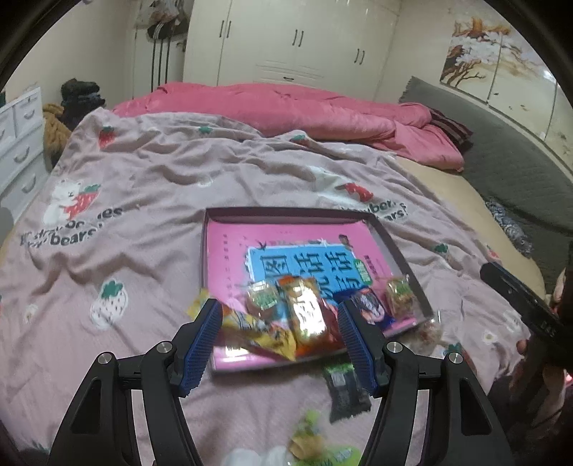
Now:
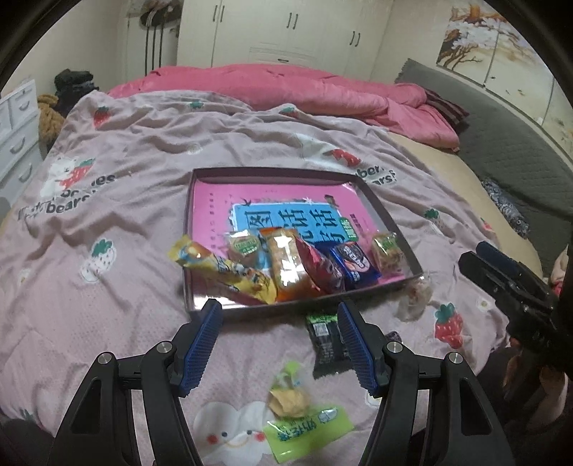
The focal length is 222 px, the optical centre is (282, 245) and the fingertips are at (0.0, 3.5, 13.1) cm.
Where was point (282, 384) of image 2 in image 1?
[302, 431]
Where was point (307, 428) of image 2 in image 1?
out of view
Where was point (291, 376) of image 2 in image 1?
[311, 424]
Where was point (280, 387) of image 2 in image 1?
[300, 434]
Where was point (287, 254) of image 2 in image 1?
[306, 306]
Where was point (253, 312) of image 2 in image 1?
[274, 365]
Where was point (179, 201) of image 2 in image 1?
[191, 242]
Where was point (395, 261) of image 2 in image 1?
[408, 306]
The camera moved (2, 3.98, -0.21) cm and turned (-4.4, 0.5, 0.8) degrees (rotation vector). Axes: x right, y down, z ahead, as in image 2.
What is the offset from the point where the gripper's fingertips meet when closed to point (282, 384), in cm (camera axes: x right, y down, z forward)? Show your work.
Match in image 1: (302, 431)
Lens distortion: too large to triangulate
Depth by eye ≈ 17.2 cm
Right of the camera ≈ 0.1 cm
Down from the camera ≈ 12.5 cm
From the fingertips = (right, down, depth) - fingertips = (0.1, 12.5, 17.2) - (0.0, 3.5, 13.1) = (0.1, 9.0, 4.1) cm
Would closing now pinch that exact spot? no
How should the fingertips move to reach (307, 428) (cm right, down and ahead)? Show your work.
Match in image 1: out of view, so can't triangulate
Depth by eye ≈ 14.9 cm
Right of the camera ≈ 2.3 cm
Down from the camera ≈ 16.6 cm
From the fingertips = (right, down, depth) - fingertips = (2.3, 16.6, 14.9) - (0.0, 3.5, 13.1) = (2.3, 13.1, 1.8) cm
Would closing now pinch that exact spot? no
